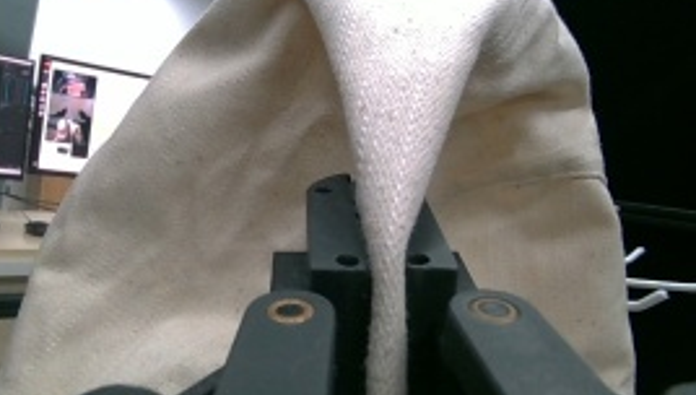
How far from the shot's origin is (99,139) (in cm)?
181.7

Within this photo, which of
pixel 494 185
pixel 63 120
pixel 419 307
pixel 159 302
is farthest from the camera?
pixel 63 120

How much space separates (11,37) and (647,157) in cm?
202.9

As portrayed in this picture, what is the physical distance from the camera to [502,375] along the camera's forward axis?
0.063m

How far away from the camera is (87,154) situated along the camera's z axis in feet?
5.889

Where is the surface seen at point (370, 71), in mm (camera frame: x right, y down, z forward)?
(4, -22, 97)

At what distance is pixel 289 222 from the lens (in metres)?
0.158

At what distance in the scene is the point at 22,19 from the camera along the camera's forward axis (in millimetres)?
1946

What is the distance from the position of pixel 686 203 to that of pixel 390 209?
1.239 m

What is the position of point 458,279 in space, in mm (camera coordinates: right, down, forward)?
(16, 12, 86)

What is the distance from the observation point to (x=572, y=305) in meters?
0.168

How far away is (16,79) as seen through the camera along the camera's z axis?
1624mm

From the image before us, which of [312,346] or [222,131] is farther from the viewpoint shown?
[222,131]

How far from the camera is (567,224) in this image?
171 mm

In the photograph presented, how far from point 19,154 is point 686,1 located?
1.756 metres

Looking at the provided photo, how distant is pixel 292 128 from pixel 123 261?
57 millimetres

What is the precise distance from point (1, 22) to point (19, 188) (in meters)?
0.600

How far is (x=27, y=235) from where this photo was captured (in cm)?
148.1

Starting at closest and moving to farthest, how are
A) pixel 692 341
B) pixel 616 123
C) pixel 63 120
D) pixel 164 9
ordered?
pixel 692 341 < pixel 616 123 < pixel 63 120 < pixel 164 9

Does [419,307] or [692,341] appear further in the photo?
[692,341]

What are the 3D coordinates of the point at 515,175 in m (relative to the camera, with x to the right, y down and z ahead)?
(0.049, -0.007, 0.173)

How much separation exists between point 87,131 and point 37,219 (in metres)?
0.324

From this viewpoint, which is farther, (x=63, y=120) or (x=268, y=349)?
(x=63, y=120)
